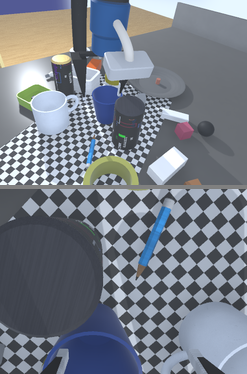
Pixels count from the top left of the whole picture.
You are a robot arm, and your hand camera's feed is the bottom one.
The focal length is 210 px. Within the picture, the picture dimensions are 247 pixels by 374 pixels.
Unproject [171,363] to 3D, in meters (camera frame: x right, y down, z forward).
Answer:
(0.051, 0.089, 0.238)

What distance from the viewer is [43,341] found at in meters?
0.24

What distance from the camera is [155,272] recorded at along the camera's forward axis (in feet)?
0.77

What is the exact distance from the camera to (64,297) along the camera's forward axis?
0.341ft

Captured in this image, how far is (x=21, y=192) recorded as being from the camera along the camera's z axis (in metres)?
0.20

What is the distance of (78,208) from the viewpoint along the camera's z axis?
8.06 inches

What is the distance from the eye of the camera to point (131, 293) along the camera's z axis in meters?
0.24

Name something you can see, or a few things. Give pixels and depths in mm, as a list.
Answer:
- can [41,274]: 99 mm
- pencil [155,235]: 212 mm
- cup [98,367]: 219 mm

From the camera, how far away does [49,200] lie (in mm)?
199

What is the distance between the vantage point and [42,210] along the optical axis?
0.660 feet
